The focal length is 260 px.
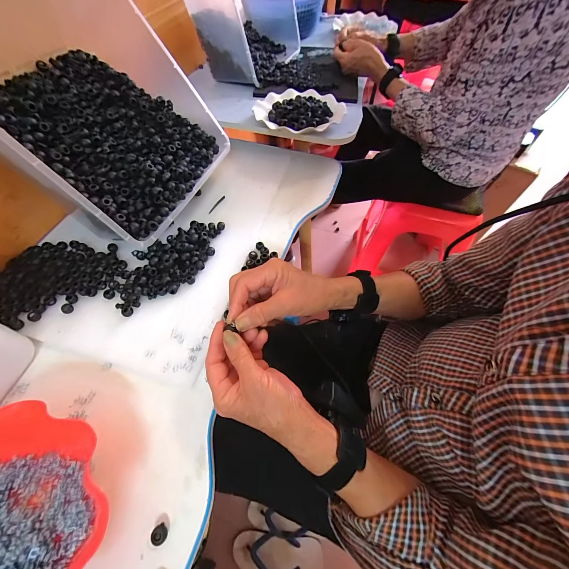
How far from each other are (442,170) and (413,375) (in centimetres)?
54.7

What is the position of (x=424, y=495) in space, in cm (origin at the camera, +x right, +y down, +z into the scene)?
(14.1, 21.4, 27.0)

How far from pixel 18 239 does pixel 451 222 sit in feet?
3.332

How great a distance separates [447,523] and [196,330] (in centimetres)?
35.3

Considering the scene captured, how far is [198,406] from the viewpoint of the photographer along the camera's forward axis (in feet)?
1.098

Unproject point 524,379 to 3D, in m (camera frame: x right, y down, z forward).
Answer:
(0.159, 0.063, 0.178)

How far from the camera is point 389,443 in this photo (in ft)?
1.112

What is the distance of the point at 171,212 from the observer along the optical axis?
41.5 centimetres

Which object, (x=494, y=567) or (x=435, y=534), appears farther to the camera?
(x=435, y=534)

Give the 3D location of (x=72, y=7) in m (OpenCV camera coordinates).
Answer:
(-0.314, -0.408, 0.377)

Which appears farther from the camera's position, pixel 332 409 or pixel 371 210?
pixel 371 210

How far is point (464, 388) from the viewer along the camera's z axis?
0.279 m

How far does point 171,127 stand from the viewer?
48.2cm

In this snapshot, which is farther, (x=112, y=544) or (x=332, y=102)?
(x=332, y=102)

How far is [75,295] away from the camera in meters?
0.402

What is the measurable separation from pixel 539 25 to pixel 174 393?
0.788 m

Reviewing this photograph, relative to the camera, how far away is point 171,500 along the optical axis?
28.6 centimetres

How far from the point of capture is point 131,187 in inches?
16.16

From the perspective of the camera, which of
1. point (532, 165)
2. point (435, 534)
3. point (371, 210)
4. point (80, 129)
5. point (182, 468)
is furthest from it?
point (371, 210)

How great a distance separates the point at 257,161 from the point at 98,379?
51.3 cm

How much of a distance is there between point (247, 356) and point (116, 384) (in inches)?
8.26

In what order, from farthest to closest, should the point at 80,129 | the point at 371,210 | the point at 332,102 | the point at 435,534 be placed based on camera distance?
the point at 371,210 > the point at 332,102 > the point at 80,129 > the point at 435,534

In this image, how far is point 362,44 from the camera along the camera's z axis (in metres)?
0.633
